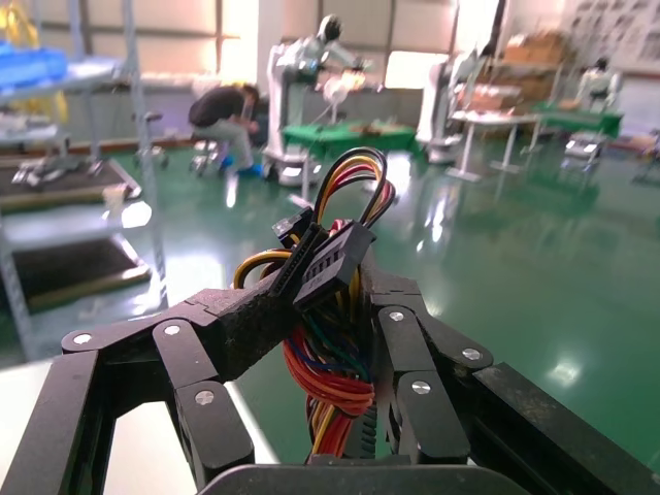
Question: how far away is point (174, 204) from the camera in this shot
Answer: 373 cm.

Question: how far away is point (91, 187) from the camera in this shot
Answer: 166 cm.

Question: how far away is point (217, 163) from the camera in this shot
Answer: 477 cm.

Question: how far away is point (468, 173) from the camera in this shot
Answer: 533 cm.

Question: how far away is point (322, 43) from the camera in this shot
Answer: 405 cm.

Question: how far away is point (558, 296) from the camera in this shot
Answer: 283 cm.

